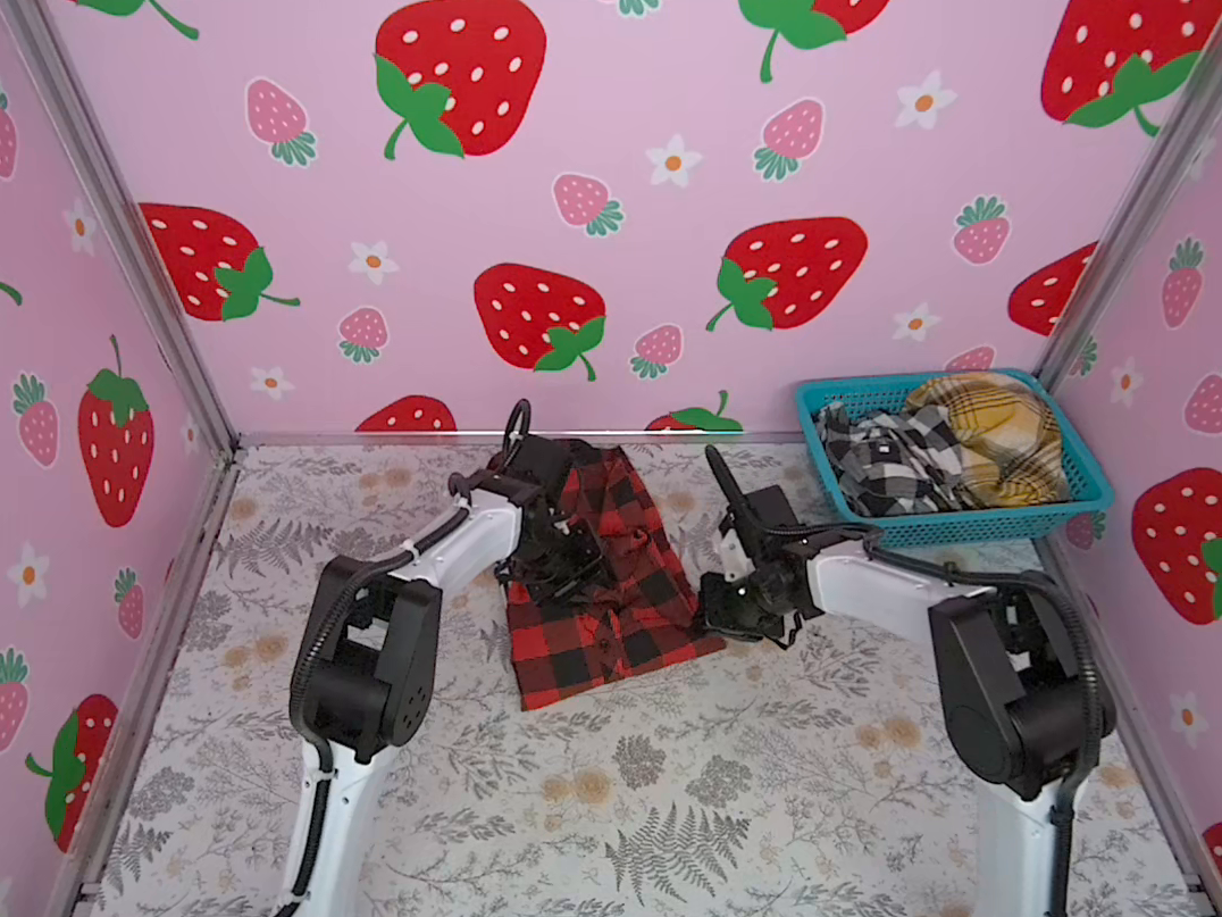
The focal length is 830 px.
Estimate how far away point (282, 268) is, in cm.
105.8
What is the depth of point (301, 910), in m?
0.637
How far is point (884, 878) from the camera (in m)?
0.842
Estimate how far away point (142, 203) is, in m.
0.984
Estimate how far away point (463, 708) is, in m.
0.960
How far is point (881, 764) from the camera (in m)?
0.919
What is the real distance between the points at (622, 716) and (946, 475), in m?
0.534
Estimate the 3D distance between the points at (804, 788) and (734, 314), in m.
0.609
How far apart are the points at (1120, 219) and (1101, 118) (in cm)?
13.5
